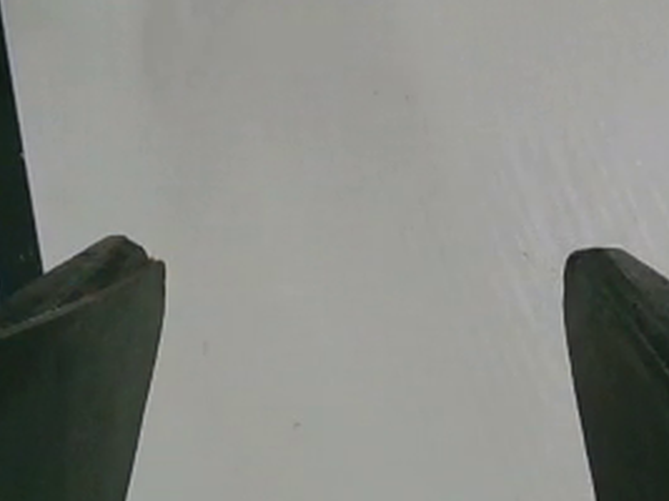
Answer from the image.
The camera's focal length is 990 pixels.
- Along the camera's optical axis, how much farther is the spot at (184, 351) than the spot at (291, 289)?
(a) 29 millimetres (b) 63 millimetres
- b
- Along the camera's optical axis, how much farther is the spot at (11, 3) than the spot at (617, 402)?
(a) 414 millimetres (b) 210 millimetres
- a
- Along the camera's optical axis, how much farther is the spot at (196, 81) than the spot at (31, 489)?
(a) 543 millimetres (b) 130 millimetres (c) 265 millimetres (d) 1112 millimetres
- c
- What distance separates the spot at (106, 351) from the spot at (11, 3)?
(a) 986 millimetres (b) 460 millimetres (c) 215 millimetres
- b
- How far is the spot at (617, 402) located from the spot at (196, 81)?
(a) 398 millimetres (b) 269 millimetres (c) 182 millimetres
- b
